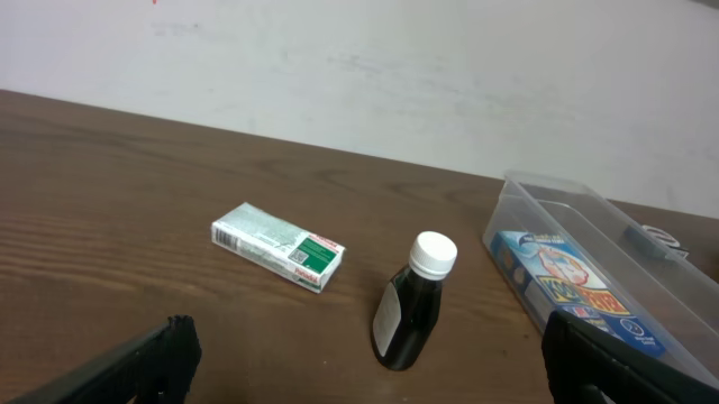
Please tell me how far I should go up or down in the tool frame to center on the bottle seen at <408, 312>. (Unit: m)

Down 0.114 m.

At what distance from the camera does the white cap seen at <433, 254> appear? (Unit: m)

Approximately 0.243 m.

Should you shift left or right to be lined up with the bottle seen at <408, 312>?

Right.

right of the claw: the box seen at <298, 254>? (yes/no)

No.

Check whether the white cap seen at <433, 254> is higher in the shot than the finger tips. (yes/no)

Yes.

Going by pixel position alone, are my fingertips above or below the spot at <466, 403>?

Above.

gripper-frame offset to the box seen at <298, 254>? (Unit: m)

Left 0.058 m / down 0.118 m / forward 0.209 m.

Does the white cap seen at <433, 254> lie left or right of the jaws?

Right.

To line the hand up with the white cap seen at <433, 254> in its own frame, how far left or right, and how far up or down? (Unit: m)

Right 0.048 m / down 0.066 m.

